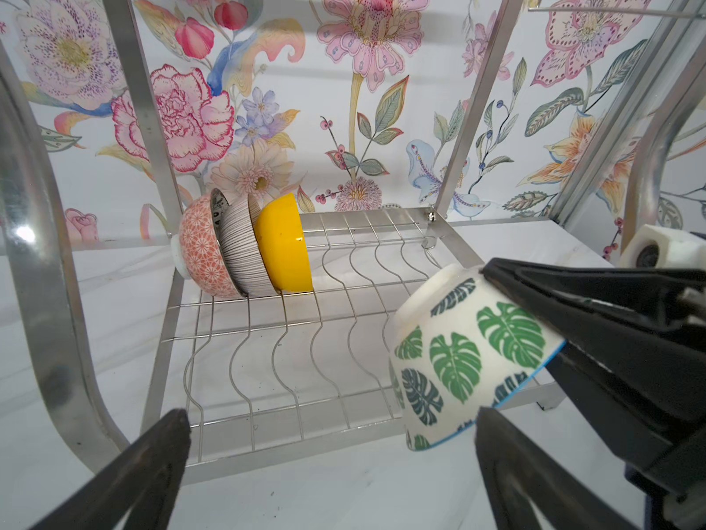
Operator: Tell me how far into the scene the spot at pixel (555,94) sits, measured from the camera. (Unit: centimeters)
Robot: 53.5cm
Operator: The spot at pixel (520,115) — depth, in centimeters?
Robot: 54.4cm
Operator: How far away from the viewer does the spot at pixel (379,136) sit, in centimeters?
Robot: 49.6cm
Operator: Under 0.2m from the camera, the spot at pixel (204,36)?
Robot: no
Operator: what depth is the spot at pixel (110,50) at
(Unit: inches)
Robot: 12.9in
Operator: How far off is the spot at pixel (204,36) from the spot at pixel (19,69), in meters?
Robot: 0.214m
